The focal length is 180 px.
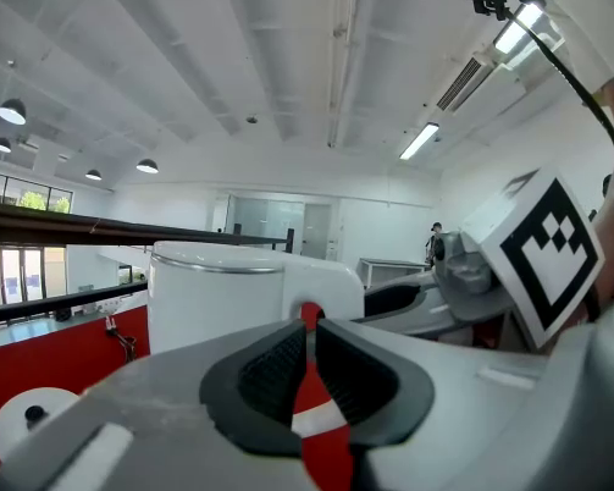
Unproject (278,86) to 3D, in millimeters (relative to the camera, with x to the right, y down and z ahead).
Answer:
(-482, -2674, 2429)

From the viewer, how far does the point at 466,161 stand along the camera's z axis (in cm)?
280.8

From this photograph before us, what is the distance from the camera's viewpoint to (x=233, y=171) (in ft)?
13.75

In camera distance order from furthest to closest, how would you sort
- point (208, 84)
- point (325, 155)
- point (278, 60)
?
point (325, 155) → point (208, 84) → point (278, 60)

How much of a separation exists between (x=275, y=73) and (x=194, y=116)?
93.35 inches

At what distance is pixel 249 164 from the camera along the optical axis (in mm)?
4161

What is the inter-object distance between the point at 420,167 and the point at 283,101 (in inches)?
138.87

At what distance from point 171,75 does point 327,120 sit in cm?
304.2

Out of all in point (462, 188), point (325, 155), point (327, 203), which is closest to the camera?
point (462, 188)

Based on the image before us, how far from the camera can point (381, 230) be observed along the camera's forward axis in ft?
13.65

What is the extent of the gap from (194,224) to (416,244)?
5692mm

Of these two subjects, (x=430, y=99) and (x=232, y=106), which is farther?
(x=232, y=106)

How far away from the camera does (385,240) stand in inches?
164.37

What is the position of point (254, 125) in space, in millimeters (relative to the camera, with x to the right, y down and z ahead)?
(-1242, -2796, 3685)

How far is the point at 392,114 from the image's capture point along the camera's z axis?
261.1 centimetres

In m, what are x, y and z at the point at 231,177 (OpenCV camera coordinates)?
(-1.902, -1.670, 4.210)

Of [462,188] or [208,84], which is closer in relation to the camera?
[208,84]

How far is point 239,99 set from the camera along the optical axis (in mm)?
2841

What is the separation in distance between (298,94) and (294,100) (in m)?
0.18

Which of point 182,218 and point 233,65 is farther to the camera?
point 182,218

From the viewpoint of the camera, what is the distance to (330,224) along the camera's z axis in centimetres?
583.1

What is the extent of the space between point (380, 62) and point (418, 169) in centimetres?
290.9

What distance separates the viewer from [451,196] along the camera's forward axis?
3.41 meters
